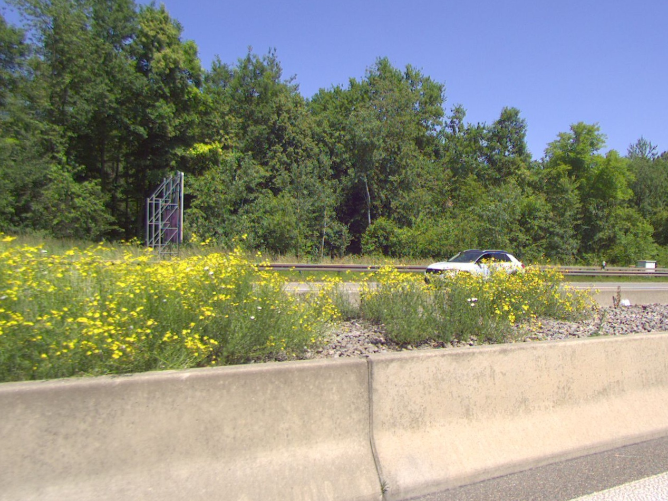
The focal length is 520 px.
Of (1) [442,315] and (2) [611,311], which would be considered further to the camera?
(2) [611,311]

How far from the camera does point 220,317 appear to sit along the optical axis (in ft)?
11.5

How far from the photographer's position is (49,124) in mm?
32103

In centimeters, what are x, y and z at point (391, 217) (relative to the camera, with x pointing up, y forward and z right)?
(249, 4081, 459)

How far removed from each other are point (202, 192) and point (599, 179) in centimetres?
3624

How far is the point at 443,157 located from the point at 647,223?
1919 cm

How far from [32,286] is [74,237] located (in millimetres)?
27576

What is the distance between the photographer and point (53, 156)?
34697 mm

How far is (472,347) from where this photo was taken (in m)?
3.85

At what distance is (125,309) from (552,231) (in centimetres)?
4544

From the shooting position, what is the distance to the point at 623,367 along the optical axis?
4.41m

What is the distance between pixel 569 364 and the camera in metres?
4.13

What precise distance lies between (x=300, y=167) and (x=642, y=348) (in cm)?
3097

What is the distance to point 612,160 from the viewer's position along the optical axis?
48.8 meters

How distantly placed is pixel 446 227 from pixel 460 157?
744 inches

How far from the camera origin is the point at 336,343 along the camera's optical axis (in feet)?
14.1

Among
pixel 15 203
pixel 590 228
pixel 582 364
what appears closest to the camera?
pixel 582 364

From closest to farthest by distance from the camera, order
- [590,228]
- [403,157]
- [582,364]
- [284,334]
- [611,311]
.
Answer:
[284,334] < [582,364] < [611,311] < [403,157] < [590,228]

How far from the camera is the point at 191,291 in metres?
3.63

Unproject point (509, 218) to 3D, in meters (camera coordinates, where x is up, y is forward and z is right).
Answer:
(2.38, 39.46, 13.51)

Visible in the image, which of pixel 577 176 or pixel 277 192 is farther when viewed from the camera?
pixel 577 176

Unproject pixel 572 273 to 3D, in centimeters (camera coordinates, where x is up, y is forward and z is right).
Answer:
(-139, 3116, 1461)

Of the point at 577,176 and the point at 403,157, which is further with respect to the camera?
the point at 577,176
